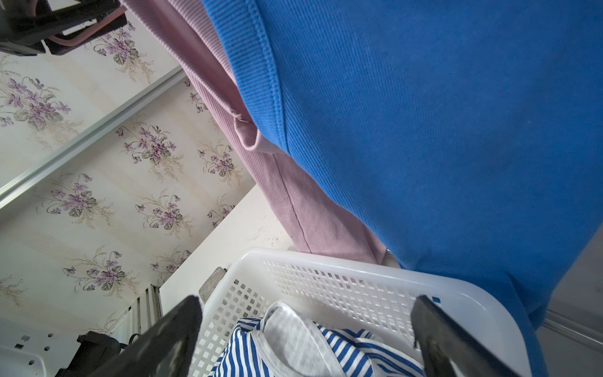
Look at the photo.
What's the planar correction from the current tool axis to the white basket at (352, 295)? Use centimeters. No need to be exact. right: 6, down: 14
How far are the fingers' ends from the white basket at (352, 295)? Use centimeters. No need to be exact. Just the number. 19
